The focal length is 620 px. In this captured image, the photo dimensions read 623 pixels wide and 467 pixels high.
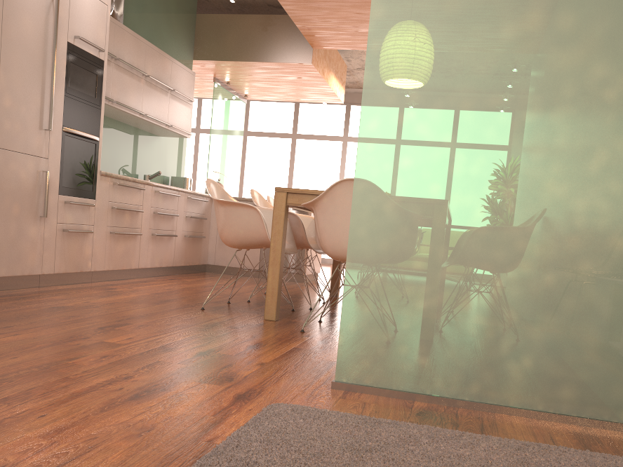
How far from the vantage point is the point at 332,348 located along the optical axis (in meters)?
2.99

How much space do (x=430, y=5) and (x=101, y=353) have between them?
1.77 meters

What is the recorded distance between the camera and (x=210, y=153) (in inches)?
353

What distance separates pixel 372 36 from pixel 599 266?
1078 millimetres

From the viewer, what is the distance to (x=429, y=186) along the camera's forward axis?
2135 mm

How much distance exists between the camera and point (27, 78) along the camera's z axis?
162 inches

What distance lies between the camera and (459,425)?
187 cm

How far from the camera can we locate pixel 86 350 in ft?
8.06

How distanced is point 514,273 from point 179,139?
6.41 metres

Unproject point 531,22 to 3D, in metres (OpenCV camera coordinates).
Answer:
(0.71, -0.68, 2.07)

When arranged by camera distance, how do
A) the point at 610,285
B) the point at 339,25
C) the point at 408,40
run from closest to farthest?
the point at 610,285 < the point at 408,40 < the point at 339,25

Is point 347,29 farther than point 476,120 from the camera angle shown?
Yes

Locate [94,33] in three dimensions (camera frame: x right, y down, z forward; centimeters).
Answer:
(-163, -150, 480)

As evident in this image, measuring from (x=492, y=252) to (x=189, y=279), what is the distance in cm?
441

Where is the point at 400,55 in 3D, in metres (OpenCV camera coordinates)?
(0.31, -0.60, 2.17)

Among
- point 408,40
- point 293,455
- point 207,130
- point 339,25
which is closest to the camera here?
point 293,455

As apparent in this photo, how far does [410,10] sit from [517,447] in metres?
1.45

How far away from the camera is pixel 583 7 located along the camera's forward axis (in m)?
2.04

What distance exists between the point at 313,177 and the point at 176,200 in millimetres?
6115

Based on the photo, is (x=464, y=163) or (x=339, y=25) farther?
(x=339, y=25)

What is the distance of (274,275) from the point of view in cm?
375

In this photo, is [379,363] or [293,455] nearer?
[293,455]

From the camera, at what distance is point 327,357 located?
2763mm
